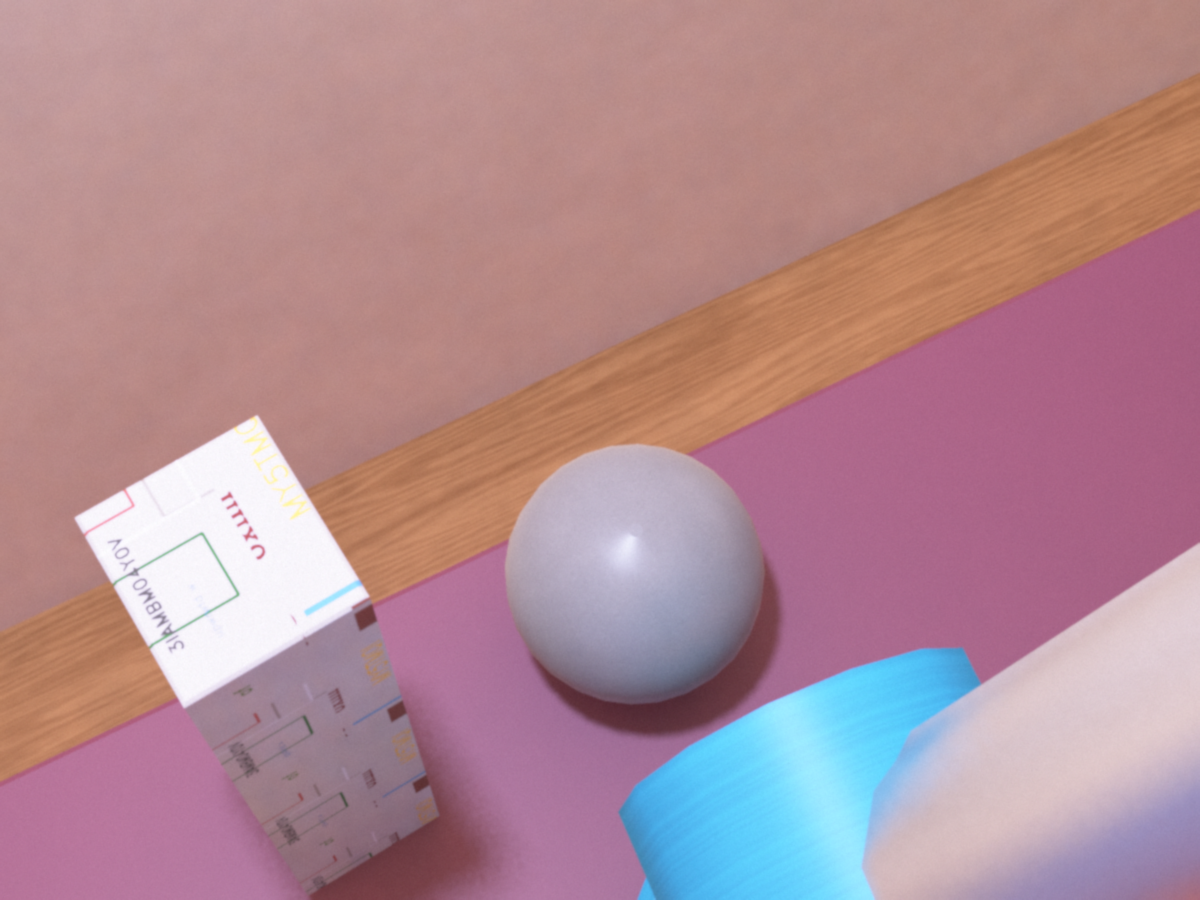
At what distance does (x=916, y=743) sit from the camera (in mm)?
457

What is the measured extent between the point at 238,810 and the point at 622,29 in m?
0.589

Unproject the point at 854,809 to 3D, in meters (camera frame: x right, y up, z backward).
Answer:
(0.051, -0.072, -0.455)

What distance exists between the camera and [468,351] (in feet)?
4.385

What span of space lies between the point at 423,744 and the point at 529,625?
0.185 feet

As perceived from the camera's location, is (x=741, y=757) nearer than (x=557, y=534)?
Yes

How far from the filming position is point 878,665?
46.9 cm

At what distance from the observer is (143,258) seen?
42.07 inches

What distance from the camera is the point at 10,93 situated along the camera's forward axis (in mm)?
909

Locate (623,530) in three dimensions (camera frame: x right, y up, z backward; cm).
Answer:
(0.6, -2.0, -55.6)

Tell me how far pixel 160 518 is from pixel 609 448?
0.175m

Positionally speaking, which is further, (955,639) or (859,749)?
(955,639)

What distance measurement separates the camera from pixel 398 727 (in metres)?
0.507

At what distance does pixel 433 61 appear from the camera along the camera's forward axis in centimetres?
103.9

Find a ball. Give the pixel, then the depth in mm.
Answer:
[634, 574], 553 mm

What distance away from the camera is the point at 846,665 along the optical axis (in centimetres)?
61.2

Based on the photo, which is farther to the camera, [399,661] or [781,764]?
[399,661]

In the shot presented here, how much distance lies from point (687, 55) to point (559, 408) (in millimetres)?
328
